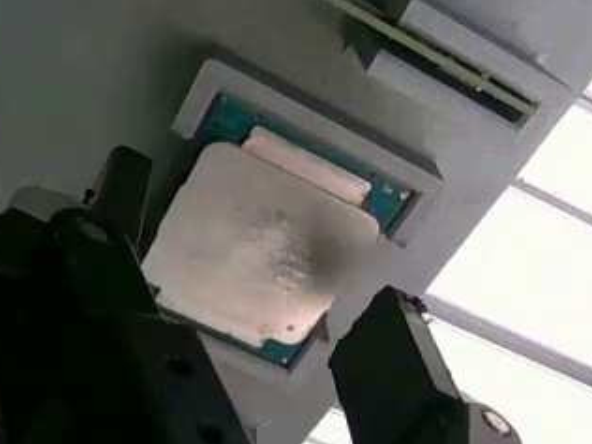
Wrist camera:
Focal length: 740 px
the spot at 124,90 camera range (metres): 0.162
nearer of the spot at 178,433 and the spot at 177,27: spot at 178,433
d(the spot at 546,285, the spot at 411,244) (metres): 0.043
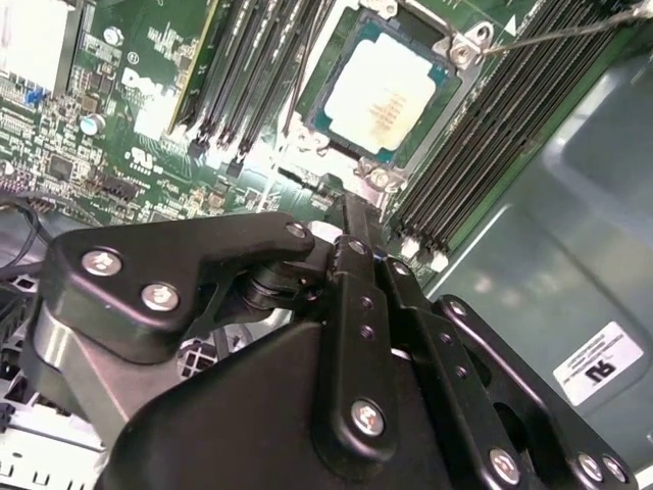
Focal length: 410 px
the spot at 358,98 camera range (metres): 0.194
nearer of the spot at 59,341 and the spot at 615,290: spot at 59,341
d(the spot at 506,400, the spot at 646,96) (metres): 0.159
